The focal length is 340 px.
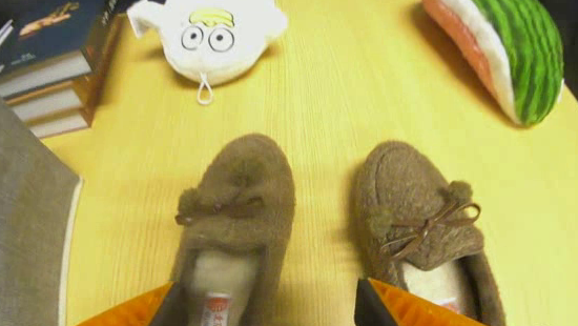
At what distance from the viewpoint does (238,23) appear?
361 millimetres

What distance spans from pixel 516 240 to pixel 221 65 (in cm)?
37.6

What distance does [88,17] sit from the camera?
13.45 inches

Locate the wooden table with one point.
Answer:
(569, 222)

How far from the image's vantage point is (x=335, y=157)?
33.8 centimetres

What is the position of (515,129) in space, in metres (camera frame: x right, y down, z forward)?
(0.276, -0.043, 0.353)

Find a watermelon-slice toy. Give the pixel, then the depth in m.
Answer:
[501, 38], 0.284 m

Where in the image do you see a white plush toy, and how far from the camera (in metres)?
[213, 24], 0.352 metres

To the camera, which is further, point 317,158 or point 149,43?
point 149,43

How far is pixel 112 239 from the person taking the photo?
11.47 inches

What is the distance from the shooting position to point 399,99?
38.7cm

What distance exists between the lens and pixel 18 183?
0.218 metres

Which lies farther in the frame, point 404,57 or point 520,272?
point 404,57

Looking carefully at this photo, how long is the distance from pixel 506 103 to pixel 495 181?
0.097 meters

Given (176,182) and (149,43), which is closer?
(176,182)

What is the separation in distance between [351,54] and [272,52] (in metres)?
0.108

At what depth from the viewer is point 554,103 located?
29.8 centimetres

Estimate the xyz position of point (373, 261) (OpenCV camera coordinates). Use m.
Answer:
(0.061, 0.081, 0.234)

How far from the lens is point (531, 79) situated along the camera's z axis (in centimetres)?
28.4

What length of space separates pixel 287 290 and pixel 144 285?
124mm
